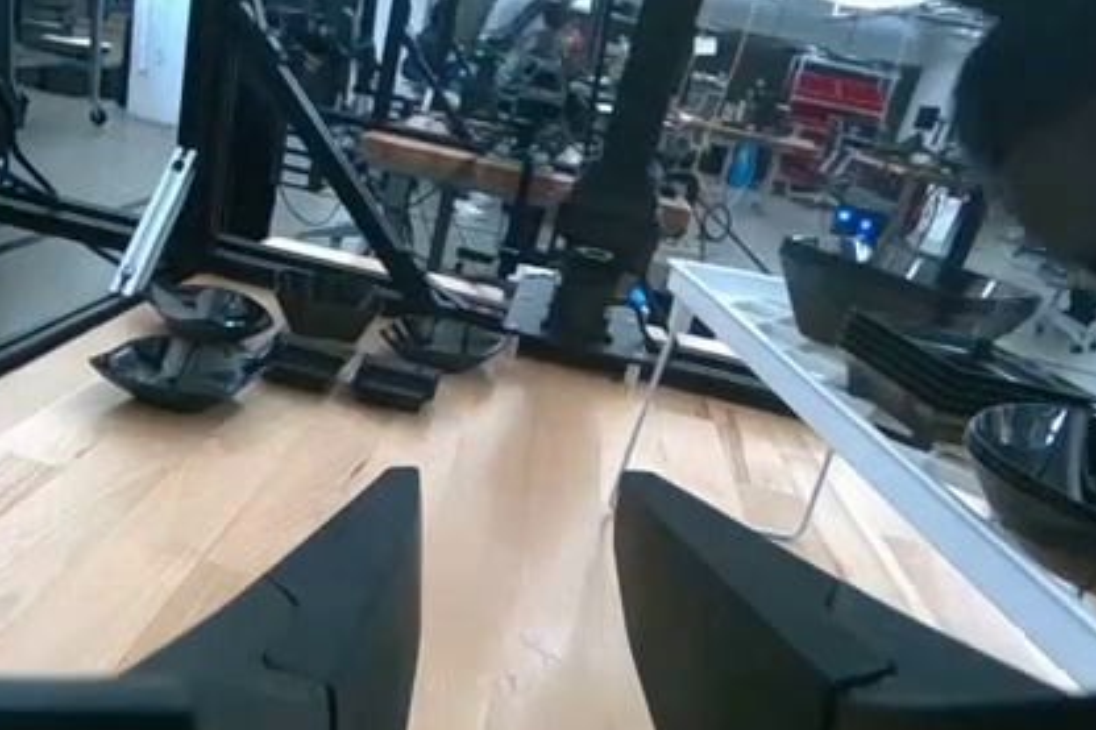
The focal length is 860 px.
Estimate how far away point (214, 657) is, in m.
0.062
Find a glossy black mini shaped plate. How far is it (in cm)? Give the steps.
Pixel: (209, 314)
Edges: (159, 313), (267, 313)
Size in the image = 267 - 159 = 108 px
Real size ≈ 8.2 cm
Depth = focal length · real size / size in the image = 860 · 8.2 / 108 = 65.3 cm
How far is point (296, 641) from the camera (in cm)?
6.4
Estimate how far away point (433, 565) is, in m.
0.429
